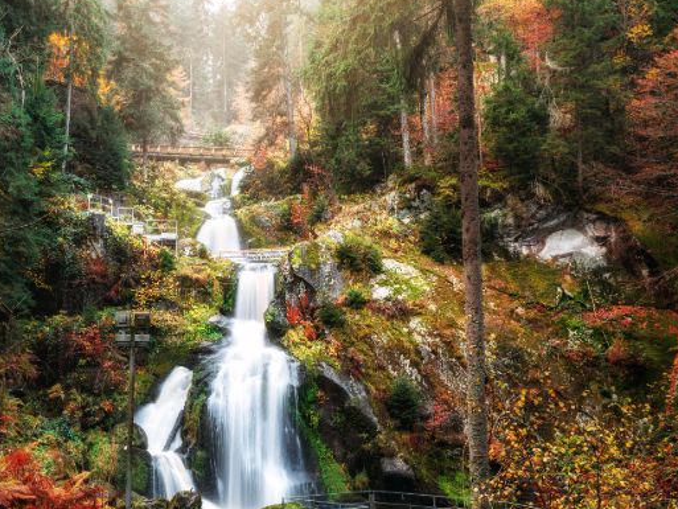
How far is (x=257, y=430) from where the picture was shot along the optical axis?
16964mm

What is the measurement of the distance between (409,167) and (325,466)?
14.0m

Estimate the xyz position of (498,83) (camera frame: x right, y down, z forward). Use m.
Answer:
(6.18, -6.68, 21.55)

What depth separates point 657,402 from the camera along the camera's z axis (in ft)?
55.9

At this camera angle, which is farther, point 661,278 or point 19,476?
point 661,278

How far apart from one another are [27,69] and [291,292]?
14.9 metres

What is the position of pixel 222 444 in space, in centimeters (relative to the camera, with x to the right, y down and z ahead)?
(-390, 637, 1652)

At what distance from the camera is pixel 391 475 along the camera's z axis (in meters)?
15.4

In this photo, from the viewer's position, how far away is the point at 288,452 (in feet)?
54.8

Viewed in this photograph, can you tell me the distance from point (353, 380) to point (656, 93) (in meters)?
15.2

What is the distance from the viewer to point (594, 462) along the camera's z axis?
7.47 m

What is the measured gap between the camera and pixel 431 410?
16478 mm

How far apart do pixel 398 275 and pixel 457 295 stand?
2.27 meters

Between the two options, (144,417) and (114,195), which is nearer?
(144,417)

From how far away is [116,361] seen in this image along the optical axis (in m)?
17.9

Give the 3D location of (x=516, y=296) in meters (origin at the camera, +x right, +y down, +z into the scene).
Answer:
(6.39, 1.59, 19.69)

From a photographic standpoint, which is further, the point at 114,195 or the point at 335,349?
the point at 114,195

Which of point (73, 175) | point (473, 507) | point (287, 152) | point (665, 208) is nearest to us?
point (473, 507)

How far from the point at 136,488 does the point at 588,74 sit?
21388 mm

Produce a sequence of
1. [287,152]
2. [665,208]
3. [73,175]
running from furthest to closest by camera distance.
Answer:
[287,152] → [73,175] → [665,208]

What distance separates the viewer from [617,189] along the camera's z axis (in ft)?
66.5

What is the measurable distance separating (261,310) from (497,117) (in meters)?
12.5

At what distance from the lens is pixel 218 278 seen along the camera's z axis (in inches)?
927
